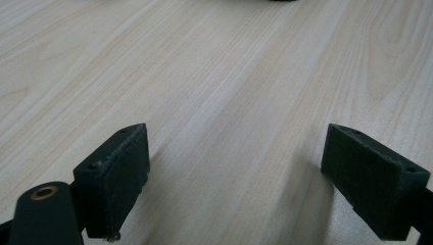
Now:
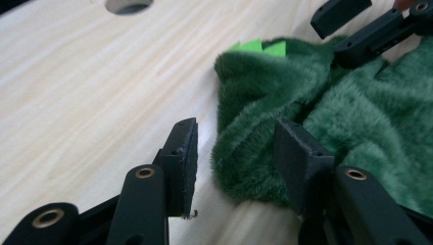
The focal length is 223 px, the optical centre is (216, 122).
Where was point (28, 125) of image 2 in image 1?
out of view
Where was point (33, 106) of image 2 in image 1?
out of view
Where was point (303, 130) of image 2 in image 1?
on the gripper
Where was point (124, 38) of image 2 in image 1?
out of view
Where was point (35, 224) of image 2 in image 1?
on the gripper
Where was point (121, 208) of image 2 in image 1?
on the gripper
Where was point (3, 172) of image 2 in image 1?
out of view
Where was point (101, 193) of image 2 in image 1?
out of view
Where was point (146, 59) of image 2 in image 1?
out of view
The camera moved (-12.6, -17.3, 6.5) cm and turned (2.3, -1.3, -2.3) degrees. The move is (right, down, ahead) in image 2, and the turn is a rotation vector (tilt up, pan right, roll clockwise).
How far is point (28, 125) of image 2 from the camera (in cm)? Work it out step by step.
In image 1: out of view, so can't triangulate
Estimated depth ≈ 15.5 cm
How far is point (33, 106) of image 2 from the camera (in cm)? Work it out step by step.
In image 1: out of view, so can't triangulate
Estimated depth ≈ 16.3 cm
